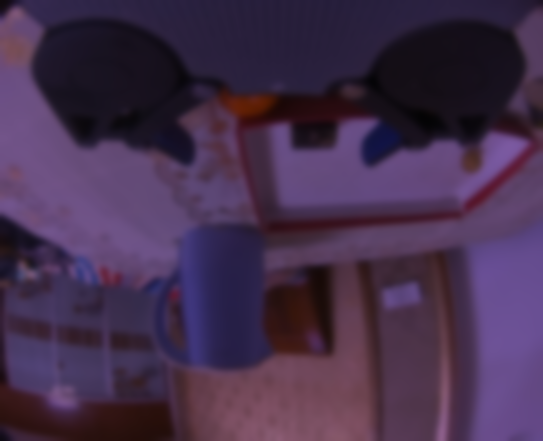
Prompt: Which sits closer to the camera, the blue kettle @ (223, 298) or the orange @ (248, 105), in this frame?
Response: orange

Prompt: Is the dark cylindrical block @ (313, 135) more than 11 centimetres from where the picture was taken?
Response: yes

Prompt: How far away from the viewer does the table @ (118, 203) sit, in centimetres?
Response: 29.7

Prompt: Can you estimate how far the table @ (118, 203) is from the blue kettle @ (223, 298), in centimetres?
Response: 20.8

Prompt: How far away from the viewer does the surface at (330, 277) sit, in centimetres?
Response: 130.0

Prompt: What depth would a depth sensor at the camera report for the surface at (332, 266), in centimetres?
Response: 130.7

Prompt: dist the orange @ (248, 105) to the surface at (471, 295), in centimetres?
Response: 111.6

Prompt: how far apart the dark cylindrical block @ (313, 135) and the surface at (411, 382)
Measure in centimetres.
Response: 111.9

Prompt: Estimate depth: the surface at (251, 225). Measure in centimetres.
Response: 40.4

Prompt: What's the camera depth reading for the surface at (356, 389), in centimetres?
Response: 103.6

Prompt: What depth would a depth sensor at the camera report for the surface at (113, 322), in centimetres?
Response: 268.7

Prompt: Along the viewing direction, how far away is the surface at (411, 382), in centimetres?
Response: 81.8

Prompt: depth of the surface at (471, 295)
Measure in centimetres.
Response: 80.1

